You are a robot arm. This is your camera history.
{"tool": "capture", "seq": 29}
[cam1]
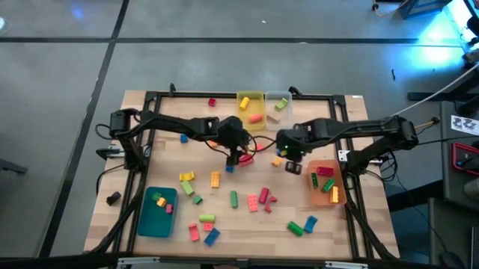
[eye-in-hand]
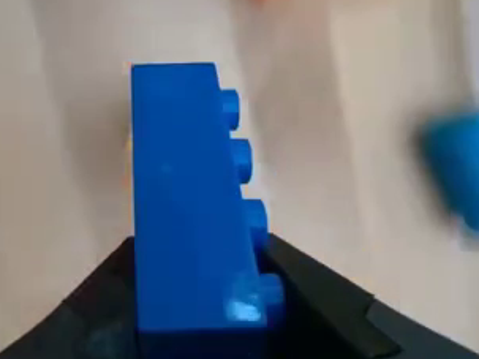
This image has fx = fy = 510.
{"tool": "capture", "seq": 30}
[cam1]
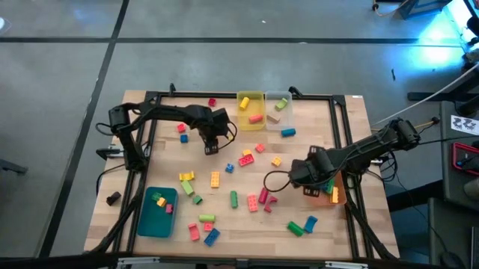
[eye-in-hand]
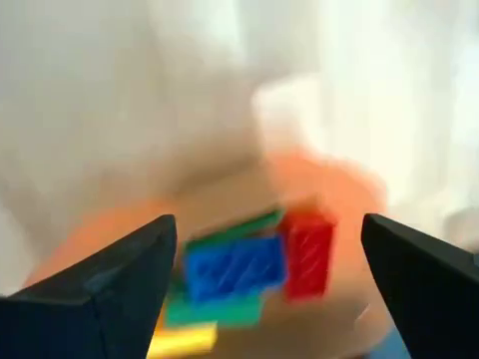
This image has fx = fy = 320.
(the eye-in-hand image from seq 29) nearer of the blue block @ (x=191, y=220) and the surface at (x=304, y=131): the blue block @ (x=191, y=220)
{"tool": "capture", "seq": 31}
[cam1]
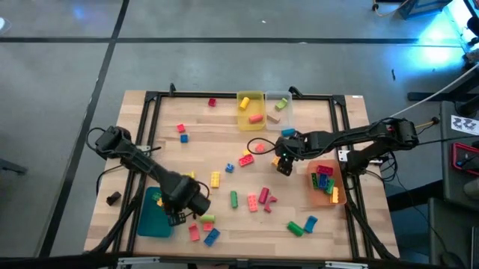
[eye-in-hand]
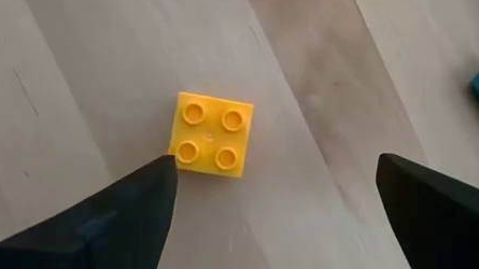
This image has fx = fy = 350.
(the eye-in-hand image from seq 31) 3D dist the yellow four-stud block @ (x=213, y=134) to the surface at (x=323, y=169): 5.9 cm
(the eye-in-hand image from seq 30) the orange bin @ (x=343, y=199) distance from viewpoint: 23.8 cm
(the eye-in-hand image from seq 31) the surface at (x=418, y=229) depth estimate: 8.9 cm
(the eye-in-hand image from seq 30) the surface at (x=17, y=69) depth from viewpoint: 16.6 cm
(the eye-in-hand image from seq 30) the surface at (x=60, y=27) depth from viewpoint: 16.3 cm
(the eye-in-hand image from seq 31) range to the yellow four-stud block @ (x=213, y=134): 14.6 cm
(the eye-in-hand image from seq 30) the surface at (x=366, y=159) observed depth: 22.9 cm
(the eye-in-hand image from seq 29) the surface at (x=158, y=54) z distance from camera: 25.0 cm
